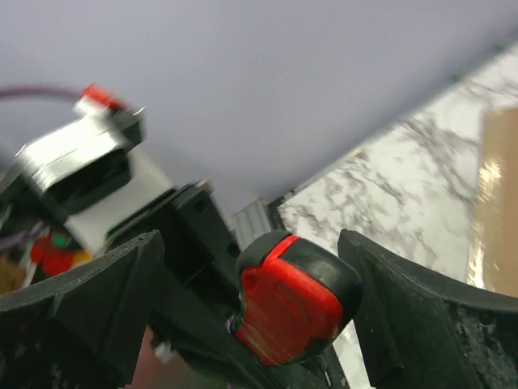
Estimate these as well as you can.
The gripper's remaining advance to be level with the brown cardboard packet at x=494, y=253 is 6.5 cm.
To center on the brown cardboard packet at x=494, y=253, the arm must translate right.
